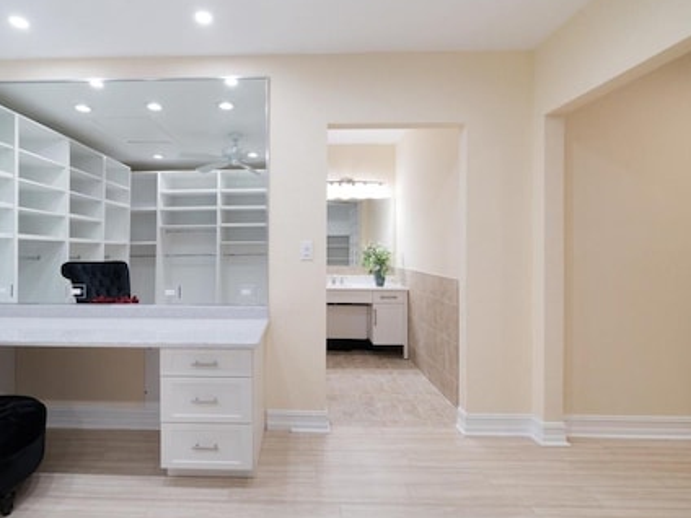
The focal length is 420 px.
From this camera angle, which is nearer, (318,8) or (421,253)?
(318,8)

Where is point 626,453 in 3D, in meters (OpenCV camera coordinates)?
(1.60, 1.13, 2.74)

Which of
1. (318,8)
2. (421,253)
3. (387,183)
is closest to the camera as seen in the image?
(318,8)

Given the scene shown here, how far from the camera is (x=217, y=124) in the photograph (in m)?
2.67

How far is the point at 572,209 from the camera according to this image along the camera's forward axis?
2.89m

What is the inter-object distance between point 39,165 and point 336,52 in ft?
6.96

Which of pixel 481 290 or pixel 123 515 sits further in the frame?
pixel 481 290

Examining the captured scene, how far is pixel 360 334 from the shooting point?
4.69 metres

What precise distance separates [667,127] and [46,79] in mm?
4017

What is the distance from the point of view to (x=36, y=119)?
8.30 feet

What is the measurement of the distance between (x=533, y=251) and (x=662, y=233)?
0.81 m

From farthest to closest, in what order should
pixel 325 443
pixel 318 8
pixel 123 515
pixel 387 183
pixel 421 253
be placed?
pixel 387 183 → pixel 421 253 → pixel 325 443 → pixel 318 8 → pixel 123 515

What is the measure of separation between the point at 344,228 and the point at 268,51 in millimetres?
2684

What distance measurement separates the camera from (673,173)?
2.95m

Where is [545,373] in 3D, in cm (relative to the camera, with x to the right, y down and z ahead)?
(119, 70, 281)

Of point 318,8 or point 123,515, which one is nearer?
point 123,515

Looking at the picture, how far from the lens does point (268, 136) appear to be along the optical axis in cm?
267

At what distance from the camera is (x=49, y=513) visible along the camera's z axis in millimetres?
1723

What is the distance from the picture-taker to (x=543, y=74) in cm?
276

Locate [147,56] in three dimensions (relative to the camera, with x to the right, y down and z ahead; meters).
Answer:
(-1.31, -1.34, 2.54)

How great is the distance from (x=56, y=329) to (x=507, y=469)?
2612 millimetres

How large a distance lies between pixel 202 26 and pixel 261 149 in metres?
0.78

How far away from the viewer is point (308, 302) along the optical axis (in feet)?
9.00
